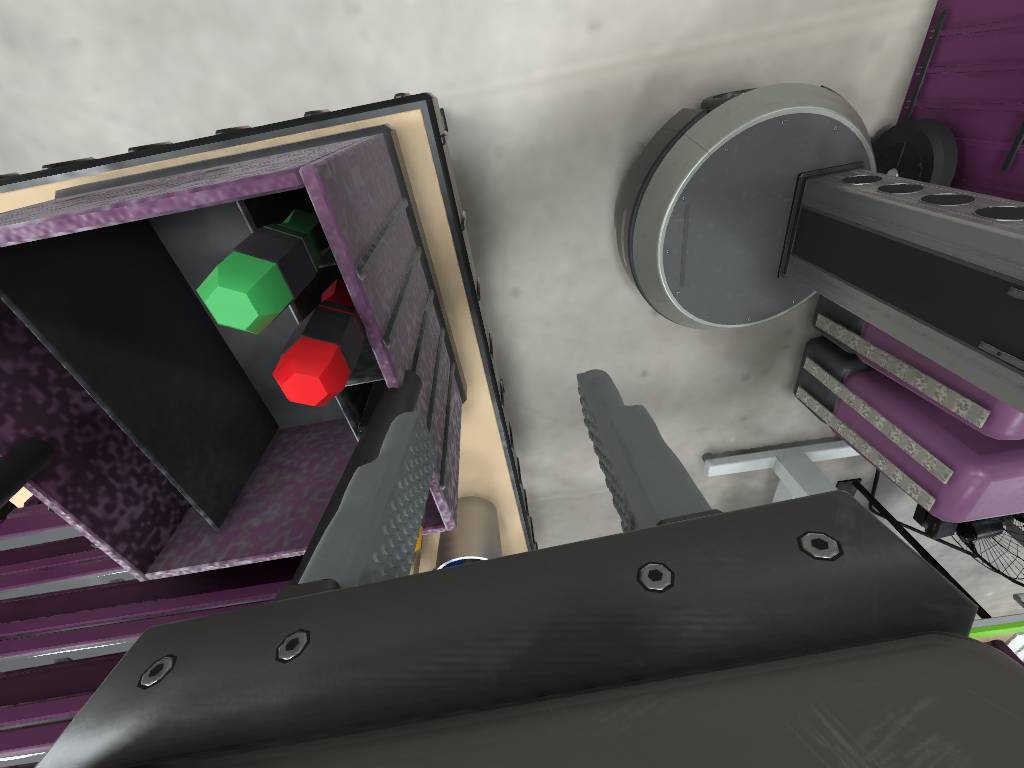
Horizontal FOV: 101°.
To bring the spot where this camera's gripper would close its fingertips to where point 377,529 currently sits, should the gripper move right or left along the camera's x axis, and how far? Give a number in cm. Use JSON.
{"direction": "left", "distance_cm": 2.8}

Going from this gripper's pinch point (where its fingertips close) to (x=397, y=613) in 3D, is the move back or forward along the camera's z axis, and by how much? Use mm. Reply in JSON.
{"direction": "back", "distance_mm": 93}

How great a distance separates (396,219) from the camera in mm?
301

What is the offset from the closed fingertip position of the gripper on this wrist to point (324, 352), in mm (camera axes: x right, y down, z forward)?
(-78, -25, 32)

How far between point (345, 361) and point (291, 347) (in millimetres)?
23

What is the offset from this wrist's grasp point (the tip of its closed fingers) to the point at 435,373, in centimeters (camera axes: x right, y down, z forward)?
(-6.0, -2.0, 19.5)

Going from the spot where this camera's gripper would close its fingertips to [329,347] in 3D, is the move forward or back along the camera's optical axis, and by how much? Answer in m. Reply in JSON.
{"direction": "forward", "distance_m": 0.036}

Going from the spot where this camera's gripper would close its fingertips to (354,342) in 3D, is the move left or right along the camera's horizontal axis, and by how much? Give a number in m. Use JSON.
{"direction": "left", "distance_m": 0.075}

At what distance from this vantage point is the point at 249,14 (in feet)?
2.88

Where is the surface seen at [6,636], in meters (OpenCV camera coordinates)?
(-0.404, 0.202, 0.339)

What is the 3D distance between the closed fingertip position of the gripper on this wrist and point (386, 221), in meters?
0.20

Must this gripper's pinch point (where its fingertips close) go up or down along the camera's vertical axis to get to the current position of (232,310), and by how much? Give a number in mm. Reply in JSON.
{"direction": "up", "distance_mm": 39}

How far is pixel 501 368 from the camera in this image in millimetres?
1412

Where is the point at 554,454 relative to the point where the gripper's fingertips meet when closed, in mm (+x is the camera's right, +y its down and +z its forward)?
(169, 264, 1503)

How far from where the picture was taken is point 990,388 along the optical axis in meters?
0.60

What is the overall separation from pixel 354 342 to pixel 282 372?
0.04 meters

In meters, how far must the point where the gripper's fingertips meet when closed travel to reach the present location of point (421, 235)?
0.27

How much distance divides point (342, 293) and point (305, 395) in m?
0.08

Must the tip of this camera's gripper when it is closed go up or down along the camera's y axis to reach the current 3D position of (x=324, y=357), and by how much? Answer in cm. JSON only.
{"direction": "up", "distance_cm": 2.3}

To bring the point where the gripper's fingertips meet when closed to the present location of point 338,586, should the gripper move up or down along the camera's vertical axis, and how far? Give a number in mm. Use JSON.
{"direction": "down", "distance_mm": 28}
